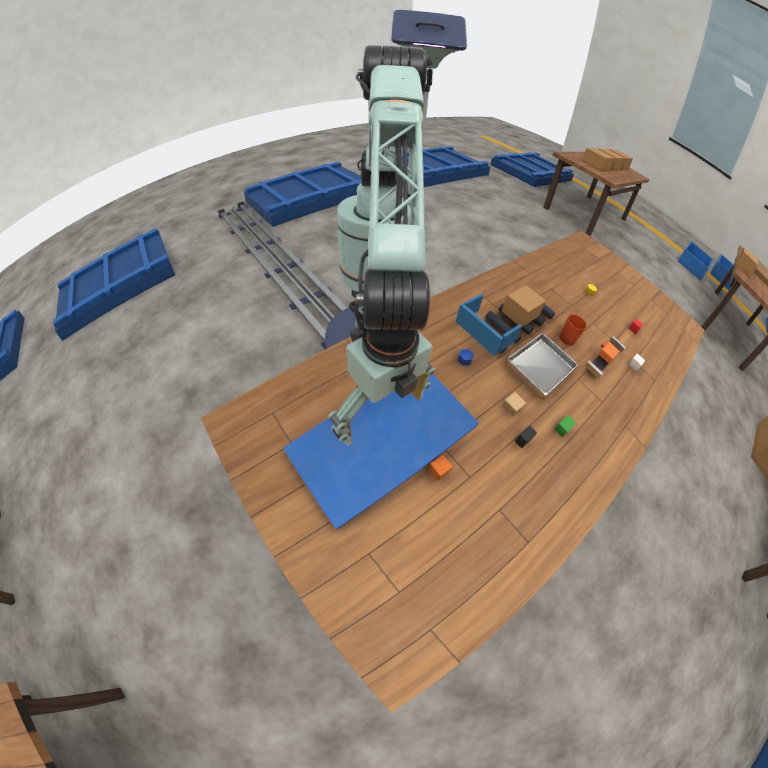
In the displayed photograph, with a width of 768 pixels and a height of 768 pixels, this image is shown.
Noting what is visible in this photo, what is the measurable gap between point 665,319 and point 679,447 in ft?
3.572

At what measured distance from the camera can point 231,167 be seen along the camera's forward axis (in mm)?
4028

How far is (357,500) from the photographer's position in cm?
82.9

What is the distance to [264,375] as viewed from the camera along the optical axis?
2.013 meters

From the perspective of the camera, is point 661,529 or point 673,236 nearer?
point 661,529

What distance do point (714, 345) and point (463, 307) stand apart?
343.2cm

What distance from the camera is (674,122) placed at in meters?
3.293

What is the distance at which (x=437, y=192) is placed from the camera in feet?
11.651

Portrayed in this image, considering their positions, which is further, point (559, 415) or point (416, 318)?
point (559, 415)

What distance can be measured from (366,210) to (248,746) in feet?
7.576

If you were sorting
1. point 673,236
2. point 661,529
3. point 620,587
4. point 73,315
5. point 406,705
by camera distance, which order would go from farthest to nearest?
point 673,236 > point 73,315 > point 661,529 > point 620,587 > point 406,705

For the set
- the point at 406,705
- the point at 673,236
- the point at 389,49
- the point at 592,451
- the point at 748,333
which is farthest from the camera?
the point at 673,236

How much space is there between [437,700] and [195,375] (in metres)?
2.192

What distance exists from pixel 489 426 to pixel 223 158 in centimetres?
564.6

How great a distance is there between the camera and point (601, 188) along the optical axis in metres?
4.492

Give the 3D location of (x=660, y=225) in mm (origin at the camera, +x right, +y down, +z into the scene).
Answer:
(4411, -2528, 4023)

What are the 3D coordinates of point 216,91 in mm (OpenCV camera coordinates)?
(-3658, -6387, 5227)

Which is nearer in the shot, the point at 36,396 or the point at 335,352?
the point at 335,352

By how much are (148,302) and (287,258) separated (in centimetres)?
121.8

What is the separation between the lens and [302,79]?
6121 millimetres

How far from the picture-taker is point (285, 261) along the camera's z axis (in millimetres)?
2661

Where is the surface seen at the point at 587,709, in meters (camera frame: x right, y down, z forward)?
(0.983, 1.572, 0.978)

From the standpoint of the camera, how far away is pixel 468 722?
1008mm
